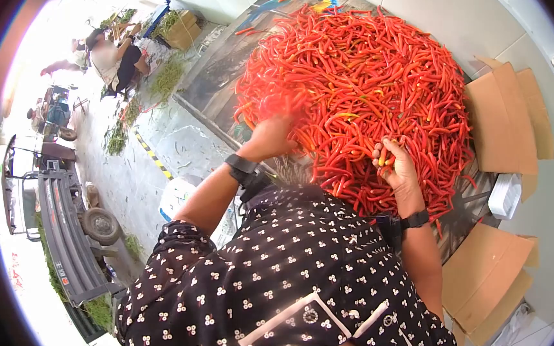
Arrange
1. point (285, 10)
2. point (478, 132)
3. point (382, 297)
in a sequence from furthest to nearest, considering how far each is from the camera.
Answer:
point (285, 10) > point (478, 132) > point (382, 297)

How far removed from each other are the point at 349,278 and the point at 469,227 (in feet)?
1.836

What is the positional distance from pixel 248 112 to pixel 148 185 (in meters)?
1.428

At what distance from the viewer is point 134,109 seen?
1.538 metres

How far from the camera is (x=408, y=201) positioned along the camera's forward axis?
0.311m

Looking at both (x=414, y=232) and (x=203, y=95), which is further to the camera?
(x=203, y=95)

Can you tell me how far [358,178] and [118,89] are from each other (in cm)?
267.5

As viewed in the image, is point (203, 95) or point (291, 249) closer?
point (291, 249)

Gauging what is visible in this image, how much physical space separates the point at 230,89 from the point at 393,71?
45.4 centimetres

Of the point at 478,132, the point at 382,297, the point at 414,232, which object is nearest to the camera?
the point at 382,297

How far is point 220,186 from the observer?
0.327 meters

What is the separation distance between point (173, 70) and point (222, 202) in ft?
5.637

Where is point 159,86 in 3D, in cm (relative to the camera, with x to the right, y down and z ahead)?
(-112.0, -82.2, 149.5)

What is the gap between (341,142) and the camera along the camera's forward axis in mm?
432

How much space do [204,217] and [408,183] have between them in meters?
0.376

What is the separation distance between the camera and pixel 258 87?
1.619ft

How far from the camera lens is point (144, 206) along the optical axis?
142.0cm

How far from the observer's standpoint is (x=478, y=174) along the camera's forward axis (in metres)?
0.366

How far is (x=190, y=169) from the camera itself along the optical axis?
1.340m

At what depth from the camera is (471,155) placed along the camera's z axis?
374mm

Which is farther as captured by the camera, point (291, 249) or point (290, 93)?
point (290, 93)

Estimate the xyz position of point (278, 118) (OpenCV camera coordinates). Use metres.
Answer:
(0.001, -0.114, 0.403)

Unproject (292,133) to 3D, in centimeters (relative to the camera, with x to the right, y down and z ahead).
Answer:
(3.6, -9.3, 45.7)
